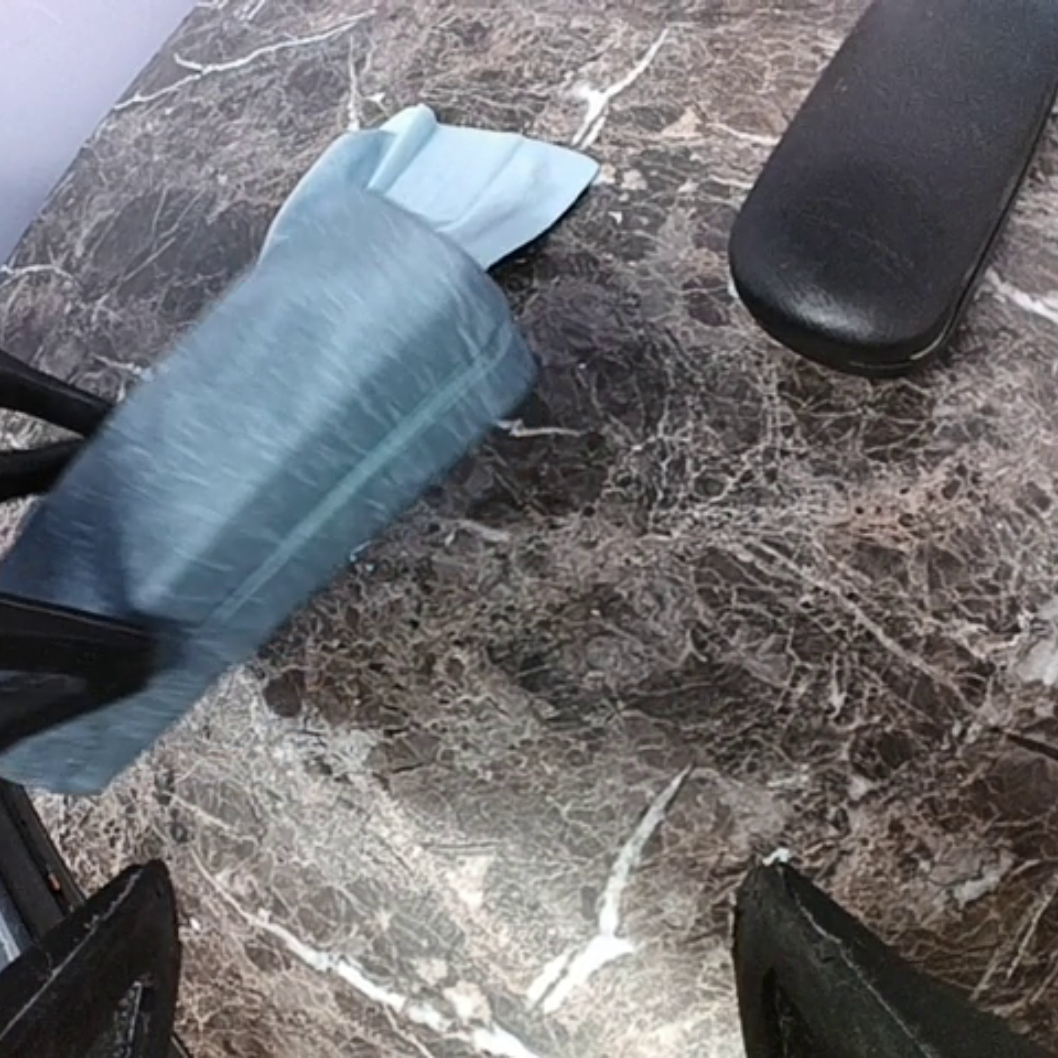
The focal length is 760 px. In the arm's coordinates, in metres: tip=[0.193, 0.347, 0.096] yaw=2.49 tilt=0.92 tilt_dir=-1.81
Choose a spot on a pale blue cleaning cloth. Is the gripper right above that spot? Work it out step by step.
Pale blue cleaning cloth: pixel (358, 362)
Spot straight below the gripper: (627, 866)
Offset right in the picture: about -0.019 m
Offset up in the picture: about 0.091 m
Picture right, in the arm's axes = (cos(yaw), sin(yaw)) = (cos(2.49), sin(2.49)) = (-0.795, 0.606)
Picture up, in the arm's axes = (-sin(yaw), cos(yaw)) = (-0.606, -0.795)
Move = offset right * picture right + offset up * picture up = -0.019 * (-0.795, 0.606) + 0.091 * (-0.606, -0.795) = (-0.040, -0.084) m
Target = tip + move = (0.193, 0.347) + (-0.040, -0.084) = (0.153, 0.263) m
Length of the move = sqrt((-0.040)^2 + (-0.084)^2) = 0.093 m
Lined up (within 0.02 m)? 0.093 >= 0.02, so no
